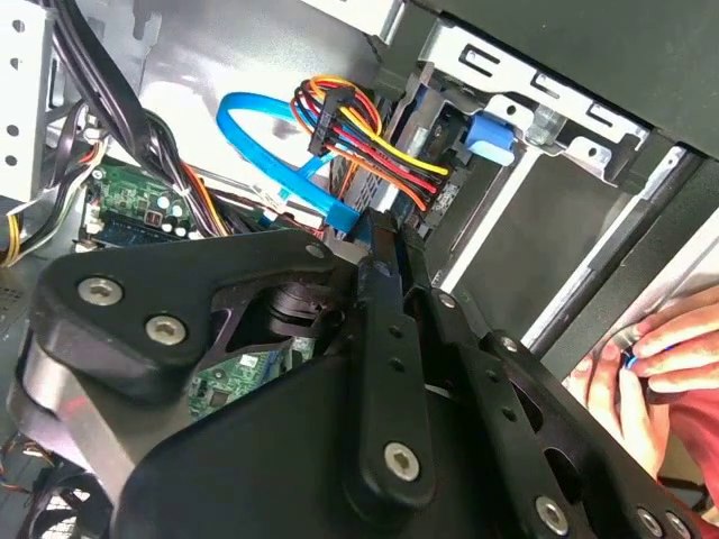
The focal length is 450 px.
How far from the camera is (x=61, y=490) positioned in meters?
0.331

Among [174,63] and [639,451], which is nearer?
[174,63]

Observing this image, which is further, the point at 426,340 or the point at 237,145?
the point at 237,145

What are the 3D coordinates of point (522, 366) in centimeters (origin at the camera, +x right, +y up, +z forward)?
(4.1, -2.5, 11.0)

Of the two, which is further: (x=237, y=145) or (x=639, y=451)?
(x=639, y=451)

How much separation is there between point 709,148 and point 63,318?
184 millimetres

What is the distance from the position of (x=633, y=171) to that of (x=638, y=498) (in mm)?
112

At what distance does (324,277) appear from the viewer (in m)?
0.110

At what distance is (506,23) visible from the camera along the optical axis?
12.1 cm

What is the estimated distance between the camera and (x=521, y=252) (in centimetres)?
23.6

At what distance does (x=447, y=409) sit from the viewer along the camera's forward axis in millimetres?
87

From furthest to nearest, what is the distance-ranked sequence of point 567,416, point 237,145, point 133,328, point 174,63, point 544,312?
point 174,63 > point 544,312 > point 237,145 > point 567,416 > point 133,328

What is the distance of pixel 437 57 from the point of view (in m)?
0.128

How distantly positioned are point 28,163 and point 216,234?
127 mm

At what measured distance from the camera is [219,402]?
0.401 m

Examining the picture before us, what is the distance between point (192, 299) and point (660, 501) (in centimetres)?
9.3

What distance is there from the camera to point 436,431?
8.0 cm

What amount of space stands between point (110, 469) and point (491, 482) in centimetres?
5.7

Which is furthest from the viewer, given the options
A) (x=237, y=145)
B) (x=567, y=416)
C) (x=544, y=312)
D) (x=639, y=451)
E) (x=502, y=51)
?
(x=639, y=451)

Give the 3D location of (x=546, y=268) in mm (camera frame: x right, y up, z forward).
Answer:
(88, -1, 207)

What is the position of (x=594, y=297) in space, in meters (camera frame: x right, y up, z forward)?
(0.093, -0.012, 0.173)

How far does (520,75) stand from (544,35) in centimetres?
1.2

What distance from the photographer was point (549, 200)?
22.8 cm
